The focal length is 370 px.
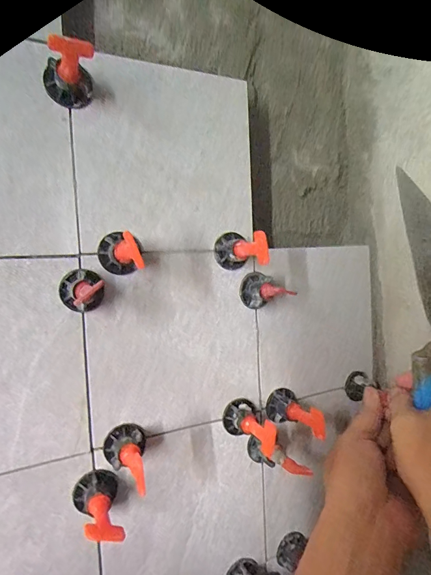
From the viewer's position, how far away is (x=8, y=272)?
25.1 centimetres

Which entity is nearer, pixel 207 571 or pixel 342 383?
pixel 207 571

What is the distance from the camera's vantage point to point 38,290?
0.26 metres

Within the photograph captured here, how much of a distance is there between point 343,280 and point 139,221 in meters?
0.22

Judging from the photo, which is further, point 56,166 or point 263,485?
point 263,485

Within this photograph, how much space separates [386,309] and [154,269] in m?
0.26

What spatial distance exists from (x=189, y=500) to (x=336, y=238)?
0.31 metres

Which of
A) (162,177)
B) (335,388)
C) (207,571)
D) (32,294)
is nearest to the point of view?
(32,294)

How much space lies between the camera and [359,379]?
392 millimetres

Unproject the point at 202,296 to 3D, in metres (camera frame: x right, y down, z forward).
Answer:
(-0.011, 0.008, 0.313)

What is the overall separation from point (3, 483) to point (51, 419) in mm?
50

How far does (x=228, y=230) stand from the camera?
32.0 cm

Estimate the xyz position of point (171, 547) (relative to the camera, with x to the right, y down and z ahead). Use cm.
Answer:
(-3.7, 21.9, 31.0)

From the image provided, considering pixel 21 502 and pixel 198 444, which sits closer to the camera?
pixel 21 502

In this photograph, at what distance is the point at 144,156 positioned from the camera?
290mm

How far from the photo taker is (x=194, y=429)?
31.5 cm

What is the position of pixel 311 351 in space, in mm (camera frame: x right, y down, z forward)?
(97, 64, 370)

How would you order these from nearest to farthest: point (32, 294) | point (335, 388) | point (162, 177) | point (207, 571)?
point (32, 294)
point (162, 177)
point (207, 571)
point (335, 388)

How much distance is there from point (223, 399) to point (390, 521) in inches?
6.01

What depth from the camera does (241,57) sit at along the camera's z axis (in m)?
0.36

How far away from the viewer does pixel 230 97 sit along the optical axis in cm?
31.9

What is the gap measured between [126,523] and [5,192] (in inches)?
10.47

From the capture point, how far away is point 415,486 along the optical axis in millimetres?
261
